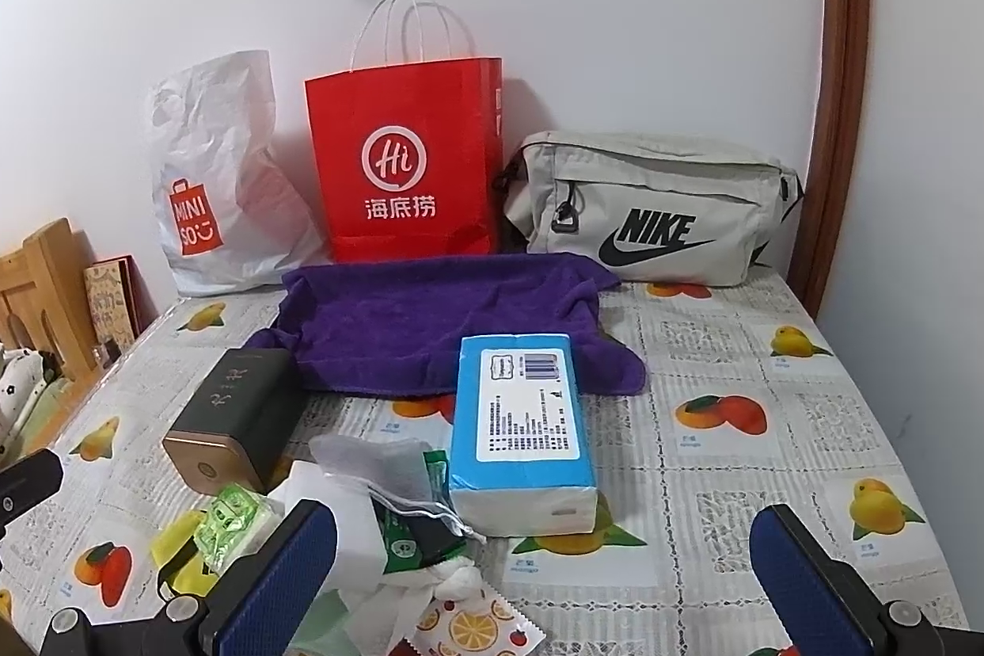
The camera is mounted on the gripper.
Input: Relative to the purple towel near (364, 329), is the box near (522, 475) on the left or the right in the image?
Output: right
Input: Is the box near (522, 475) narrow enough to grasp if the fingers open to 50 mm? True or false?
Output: False.
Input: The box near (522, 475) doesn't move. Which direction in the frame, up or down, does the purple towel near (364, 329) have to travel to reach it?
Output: down
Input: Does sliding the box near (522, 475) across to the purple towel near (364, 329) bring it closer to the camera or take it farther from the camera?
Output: farther
